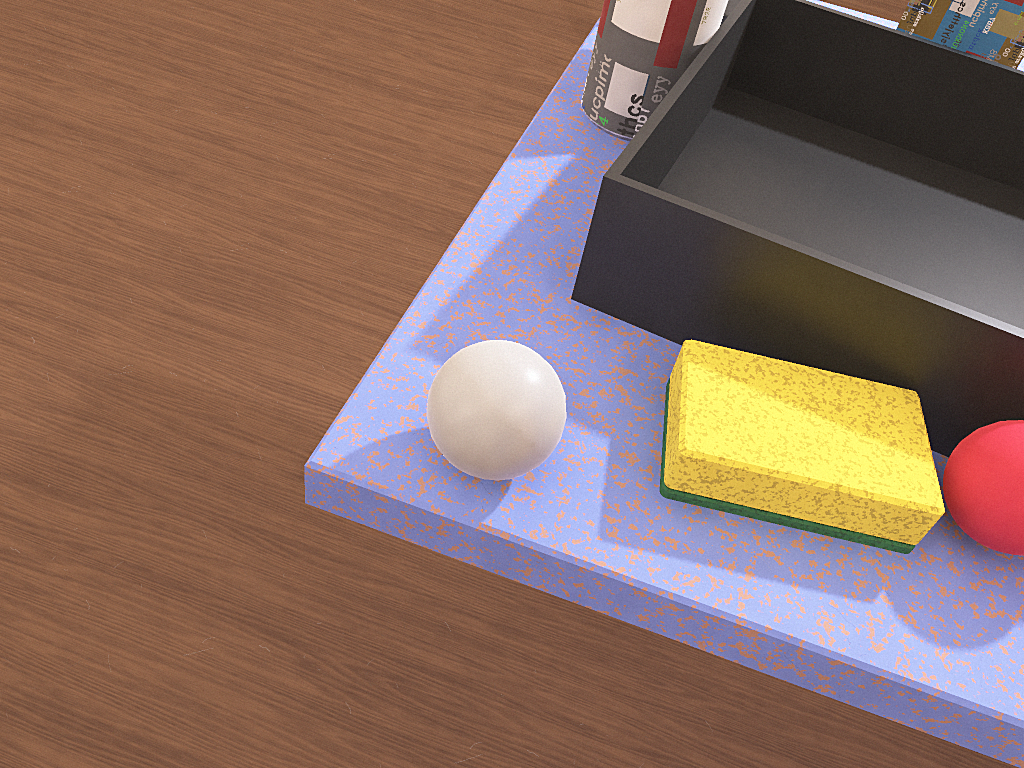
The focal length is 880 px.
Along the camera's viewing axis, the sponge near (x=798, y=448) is 36.3 centimeters out.
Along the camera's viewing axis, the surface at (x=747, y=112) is 62.9 centimeters out.
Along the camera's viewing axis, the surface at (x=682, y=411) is 37.0 centimeters out.
